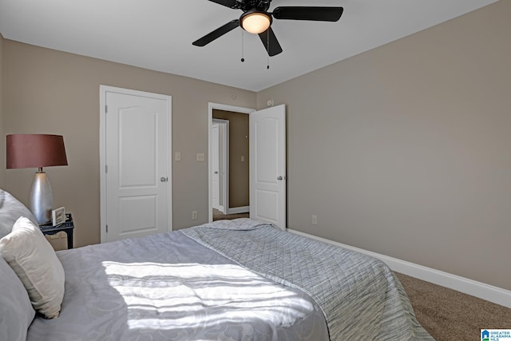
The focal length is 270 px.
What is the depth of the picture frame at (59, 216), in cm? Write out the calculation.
Endpoints: (58, 207), (58, 225)
True size ~ 15.4 cm
Size in pixels = 225 - 207 = 18 px
Depth = focal length * true size / size in pixels = 270 * 15.4 / 18 = 231.0 cm
